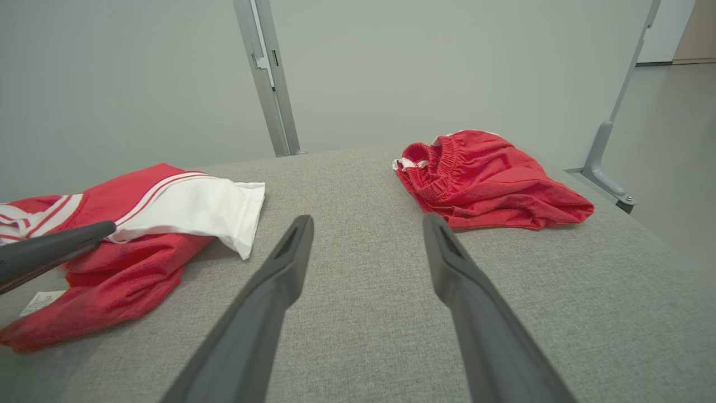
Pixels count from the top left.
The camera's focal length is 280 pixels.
Less than 40 centimetres from the camera: is that where the surface at 444,18 is?

no

Give me the depth of the surface at 173,27. In cm, please.

61.0

Next, the distance between the surface at 622,317 and the surface at 211,205. In cm, please.

35.7

How far away from the viewer does the surface at 588,20 sit (cm)?

67.7

Need the farther of the surface at 139,262 and the surface at 62,237 from the camera.

surface at 139,262

